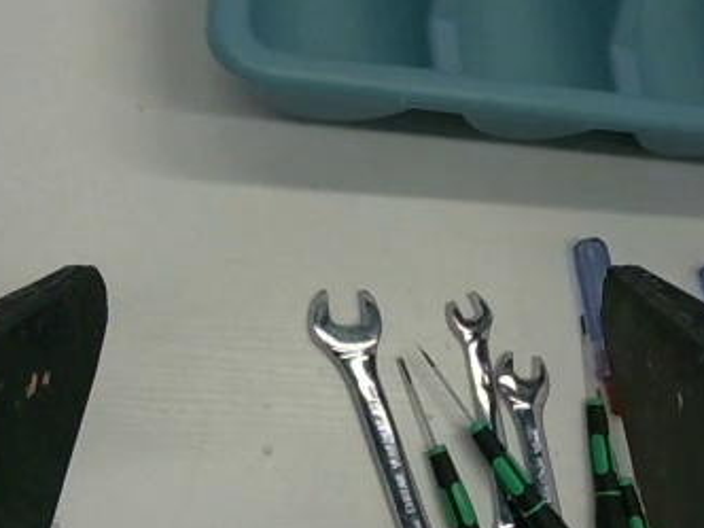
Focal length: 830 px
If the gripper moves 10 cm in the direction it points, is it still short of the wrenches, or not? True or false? False.
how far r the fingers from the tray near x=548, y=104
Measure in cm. Approx. 29.0 cm.
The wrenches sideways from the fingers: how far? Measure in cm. Right by 0.9 cm.
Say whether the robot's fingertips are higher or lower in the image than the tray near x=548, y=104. Lower.
